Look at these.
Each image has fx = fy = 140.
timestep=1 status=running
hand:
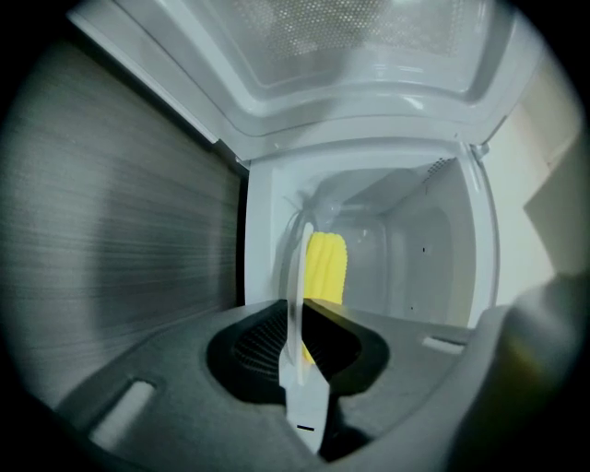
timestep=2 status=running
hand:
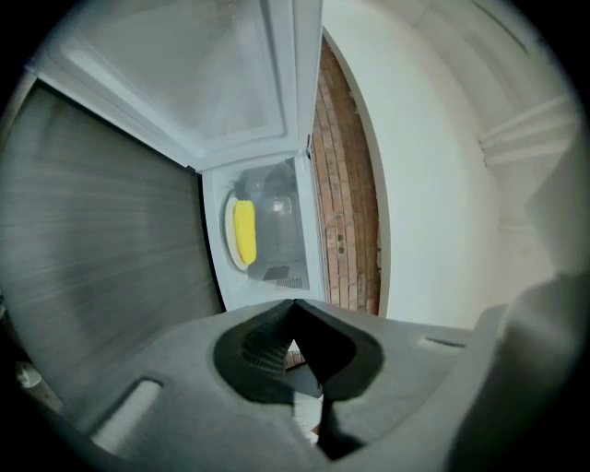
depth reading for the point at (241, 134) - 18.6 cm
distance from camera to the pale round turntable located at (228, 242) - 28.8 cm
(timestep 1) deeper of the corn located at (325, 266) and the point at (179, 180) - the corn located at (325, 266)
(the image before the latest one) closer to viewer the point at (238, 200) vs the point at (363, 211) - the point at (238, 200)
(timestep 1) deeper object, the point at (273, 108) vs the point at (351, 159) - the point at (351, 159)
